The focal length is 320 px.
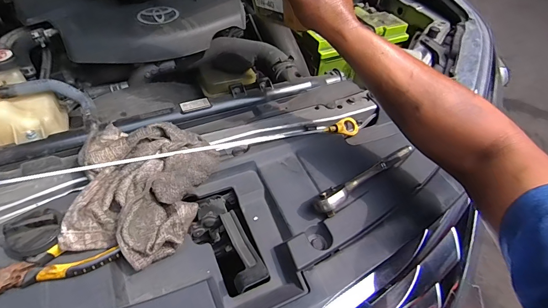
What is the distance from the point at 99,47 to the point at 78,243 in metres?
0.366

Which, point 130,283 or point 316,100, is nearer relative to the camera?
point 130,283

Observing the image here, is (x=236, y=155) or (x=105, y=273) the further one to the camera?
(x=236, y=155)

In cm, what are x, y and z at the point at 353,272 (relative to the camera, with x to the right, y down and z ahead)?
(9.4, 14.0, 37.8)

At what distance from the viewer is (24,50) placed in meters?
0.587

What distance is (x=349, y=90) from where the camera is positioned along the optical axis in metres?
0.583

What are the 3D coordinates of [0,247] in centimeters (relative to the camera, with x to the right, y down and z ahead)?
(-30.8, 10.5, 36.1)

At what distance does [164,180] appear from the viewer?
15.33 inches

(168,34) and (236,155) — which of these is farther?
(168,34)

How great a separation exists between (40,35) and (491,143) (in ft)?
2.344

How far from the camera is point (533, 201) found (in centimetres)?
26.2

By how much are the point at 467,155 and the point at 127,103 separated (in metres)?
0.513

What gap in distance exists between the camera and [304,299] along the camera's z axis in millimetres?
348

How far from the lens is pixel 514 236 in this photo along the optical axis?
0.880 feet

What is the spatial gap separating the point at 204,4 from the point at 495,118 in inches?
21.98

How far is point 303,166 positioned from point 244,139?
9.8 centimetres

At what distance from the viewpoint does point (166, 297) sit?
335 mm

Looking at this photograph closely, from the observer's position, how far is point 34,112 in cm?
47.3

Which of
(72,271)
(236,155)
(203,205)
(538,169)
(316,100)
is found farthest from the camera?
(316,100)

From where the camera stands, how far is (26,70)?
594 mm

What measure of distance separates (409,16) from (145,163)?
81.9 centimetres

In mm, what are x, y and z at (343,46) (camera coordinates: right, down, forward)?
(85, -133, 395)

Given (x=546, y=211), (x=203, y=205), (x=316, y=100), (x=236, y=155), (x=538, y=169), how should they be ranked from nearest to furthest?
(x=546, y=211) < (x=538, y=169) < (x=203, y=205) < (x=236, y=155) < (x=316, y=100)
